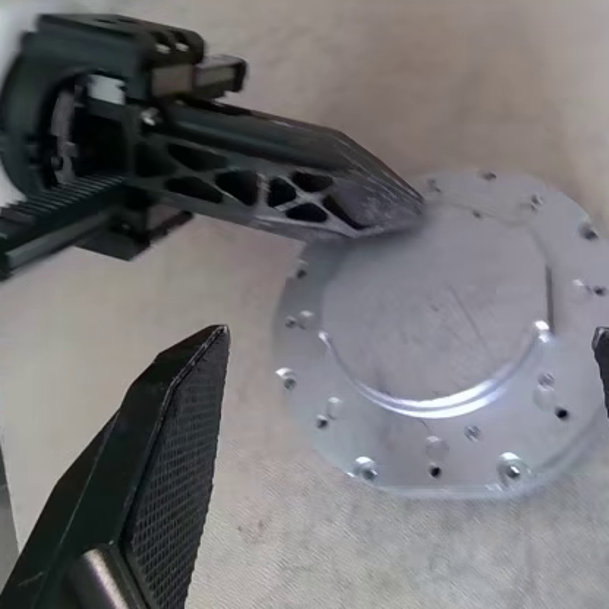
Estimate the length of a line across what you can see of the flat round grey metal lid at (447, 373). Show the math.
Physical size: about 9.2 cm
Edge pixels: (444, 497), (454, 170)
Size in pixels = sqrt((454 - 444)^2 + (497 - 170)^2) = 327 px
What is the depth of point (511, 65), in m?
0.22
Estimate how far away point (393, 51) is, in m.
0.24
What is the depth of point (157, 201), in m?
0.15
